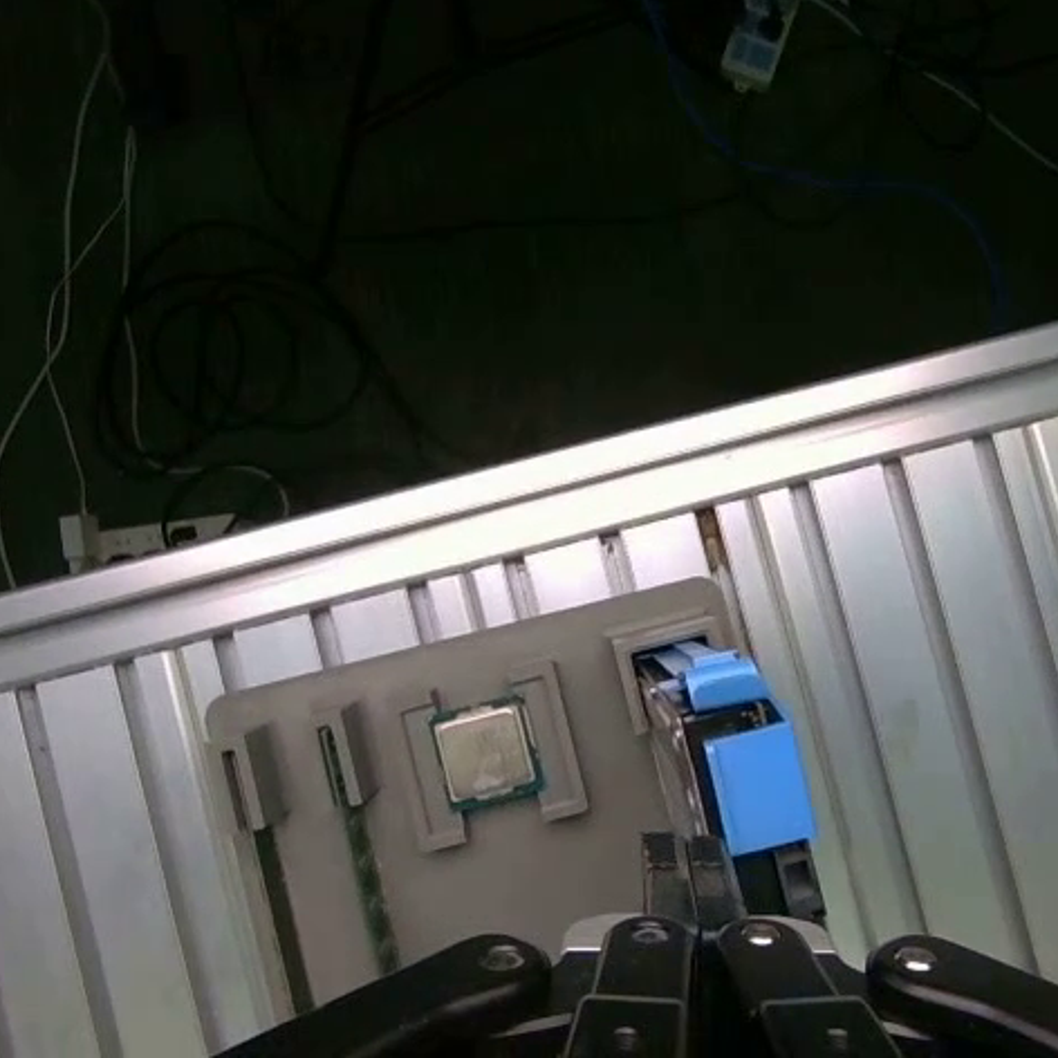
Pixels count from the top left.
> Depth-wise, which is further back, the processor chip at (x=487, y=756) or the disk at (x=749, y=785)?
The processor chip is the farther one.
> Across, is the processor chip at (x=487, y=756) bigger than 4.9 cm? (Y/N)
N
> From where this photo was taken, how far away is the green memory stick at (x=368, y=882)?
Maybe 32.5 cm.
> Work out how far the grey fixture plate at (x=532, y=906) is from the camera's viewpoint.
I'd estimate 34.0 cm.
